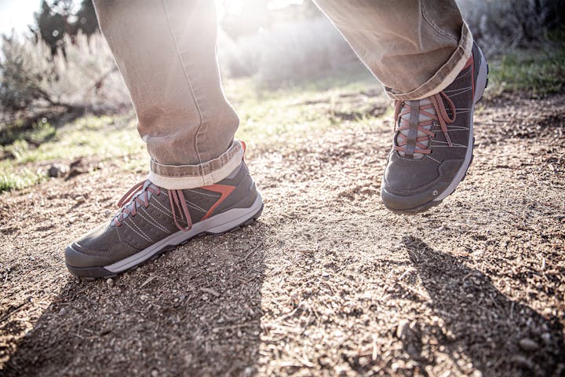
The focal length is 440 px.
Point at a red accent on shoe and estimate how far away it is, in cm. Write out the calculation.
Pixel: (222, 198)
Opposite edges: (202, 219), (224, 184)
Span in the image = √((224 - 202)² + (219 - 184)²) = 41 px
Physical span ≈ 5.9 cm
Depth = focal length · physical span / span in the image = 440 · 5.9 / 41 = 63.3 cm
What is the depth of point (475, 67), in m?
0.591
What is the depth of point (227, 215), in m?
0.644
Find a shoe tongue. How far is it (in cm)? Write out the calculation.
Pixel: (420, 119)
Opposite edges: (413, 157), (424, 98)
Span in the image = √((424 - 413)² + (157 - 98)²) = 60 px
Physical span ≈ 8.1 cm
Depth = focal length · physical span / span in the image = 440 · 8.1 / 60 = 59.4 cm
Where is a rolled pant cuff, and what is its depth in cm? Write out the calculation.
Pixel: (196, 170)
Opposite edges: (151, 181), (242, 158)
Span in the image = √((242 - 151)² + (181 - 158)²) = 94 px
Physical span ≈ 12.8 cm
Depth = focal length · physical span / span in the image = 440 · 12.8 / 94 = 59.9 cm
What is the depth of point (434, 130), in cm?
58.9
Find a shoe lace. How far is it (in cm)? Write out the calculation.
Pixel: (143, 200)
Opposite edges: (119, 199), (187, 207)
Span in the image = √((187 - 119)² + (207 - 199)²) = 68 px
Physical span ≈ 9.7 cm
Depth = focal length · physical span / span in the image = 440 · 9.7 / 68 = 62.8 cm
